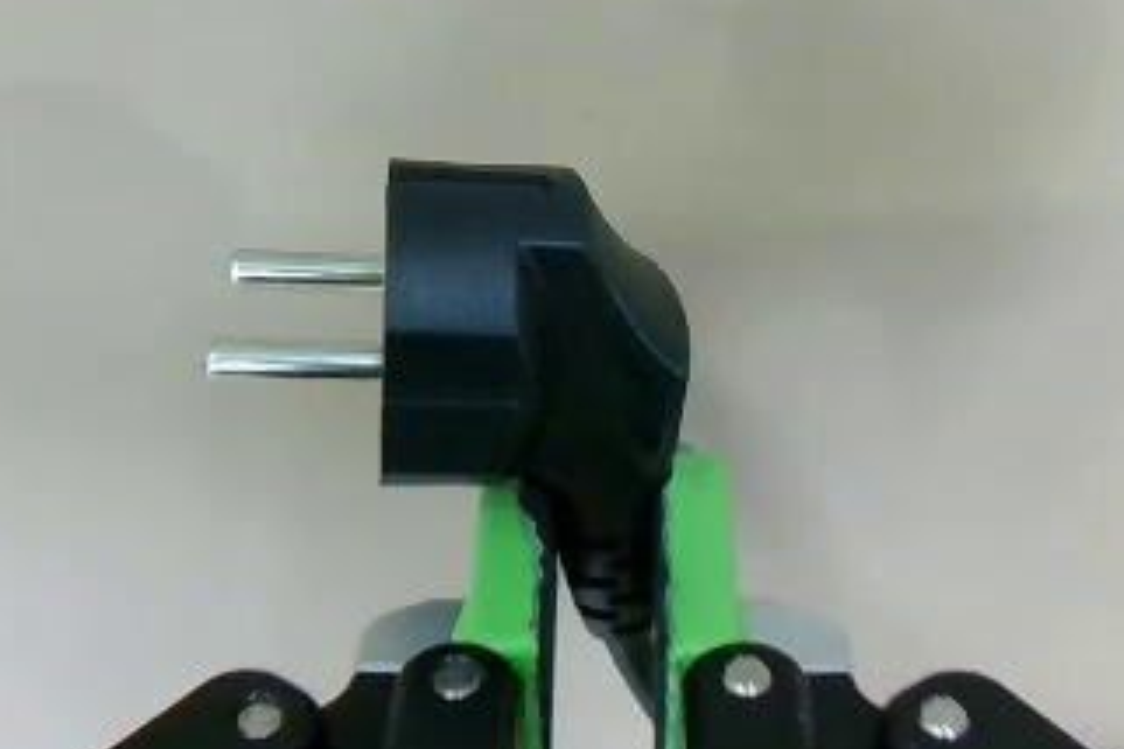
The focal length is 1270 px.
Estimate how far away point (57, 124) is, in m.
0.203
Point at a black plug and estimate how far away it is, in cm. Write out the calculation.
Position in the image: (533, 334)
Opposite edges: (441, 481), (622, 241)
Span in the image = √((622 - 441)² + (481 - 241)²) = 301 px
Physical span ≈ 3.0 cm
Distance = focal length · physical span / span in the image = 1270 · 3.0 / 301 = 12.7 cm
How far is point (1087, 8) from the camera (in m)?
0.193
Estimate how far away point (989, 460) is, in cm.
21.6
